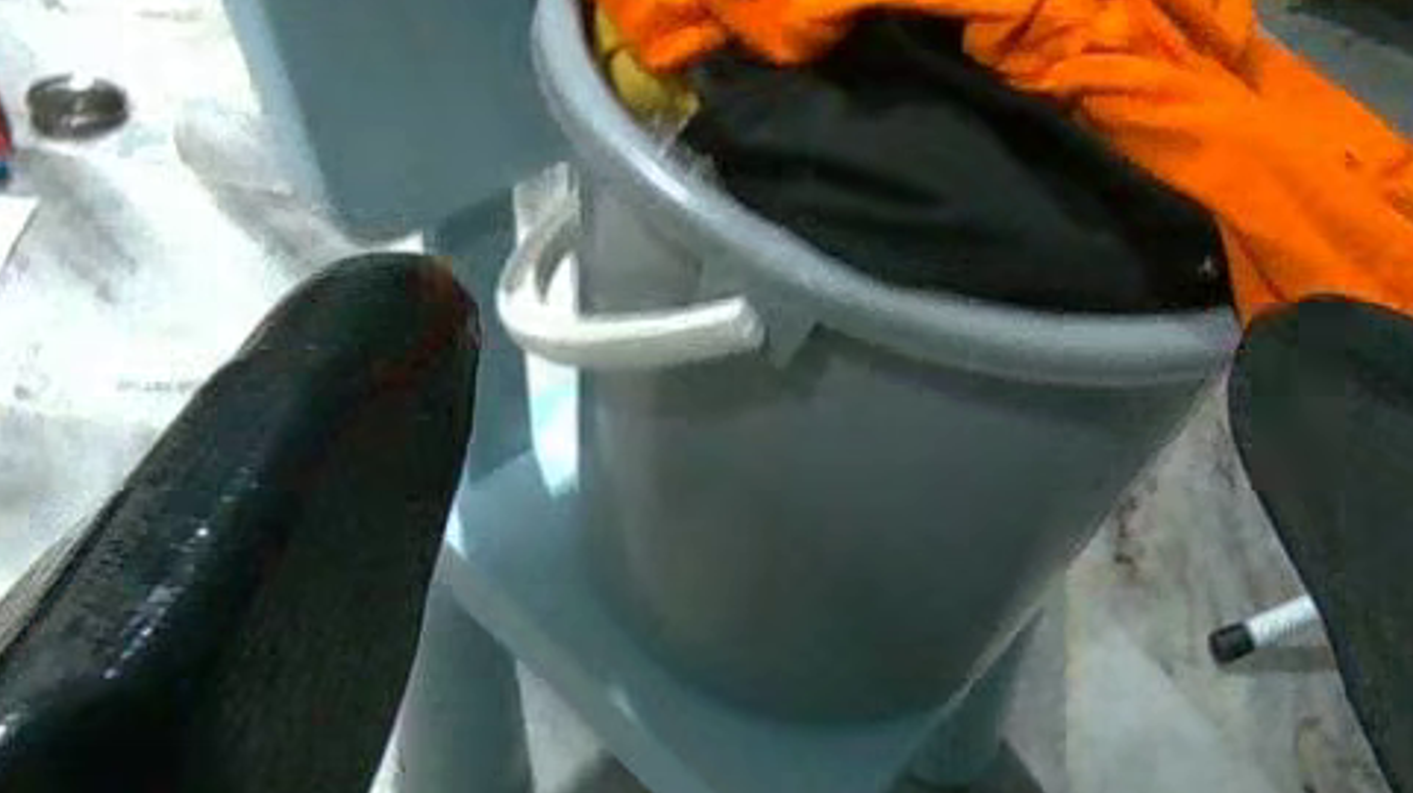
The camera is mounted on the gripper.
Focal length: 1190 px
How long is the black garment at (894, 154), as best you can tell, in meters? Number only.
0.158
